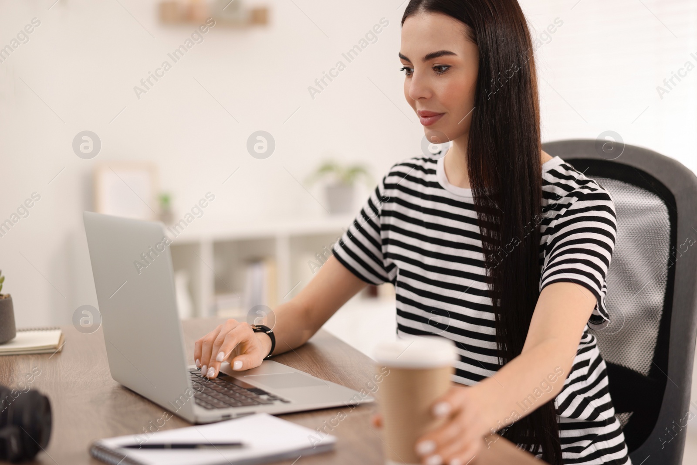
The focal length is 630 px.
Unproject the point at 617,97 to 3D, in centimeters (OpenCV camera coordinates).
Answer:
(102, -51, 241)

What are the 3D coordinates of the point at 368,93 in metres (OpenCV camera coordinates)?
(0.11, -0.77, 3.48)

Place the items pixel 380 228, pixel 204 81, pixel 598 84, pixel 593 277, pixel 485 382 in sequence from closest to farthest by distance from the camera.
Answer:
pixel 485 382 → pixel 593 277 → pixel 380 228 → pixel 598 84 → pixel 204 81

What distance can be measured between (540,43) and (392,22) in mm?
1114

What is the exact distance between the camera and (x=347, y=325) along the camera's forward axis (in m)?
3.23

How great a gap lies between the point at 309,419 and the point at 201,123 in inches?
96.7

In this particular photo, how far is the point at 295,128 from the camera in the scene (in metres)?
3.28

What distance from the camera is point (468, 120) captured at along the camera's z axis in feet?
3.83

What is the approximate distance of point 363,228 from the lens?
1386mm

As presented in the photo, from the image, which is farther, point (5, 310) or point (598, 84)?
point (598, 84)

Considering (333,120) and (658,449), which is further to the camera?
(333,120)

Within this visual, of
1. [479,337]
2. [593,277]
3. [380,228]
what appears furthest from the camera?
[380,228]

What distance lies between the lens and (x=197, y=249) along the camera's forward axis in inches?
112

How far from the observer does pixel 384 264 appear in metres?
1.37

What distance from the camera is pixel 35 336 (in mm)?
1232

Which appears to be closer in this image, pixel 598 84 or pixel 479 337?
pixel 479 337

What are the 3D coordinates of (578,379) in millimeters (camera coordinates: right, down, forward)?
(392, 250, 1080)

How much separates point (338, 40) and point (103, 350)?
253 cm

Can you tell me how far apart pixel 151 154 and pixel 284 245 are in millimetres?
748

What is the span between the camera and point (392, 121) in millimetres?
3600

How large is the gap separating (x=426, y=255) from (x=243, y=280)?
188 cm

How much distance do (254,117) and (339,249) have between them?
6.33 ft

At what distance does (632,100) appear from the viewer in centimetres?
235
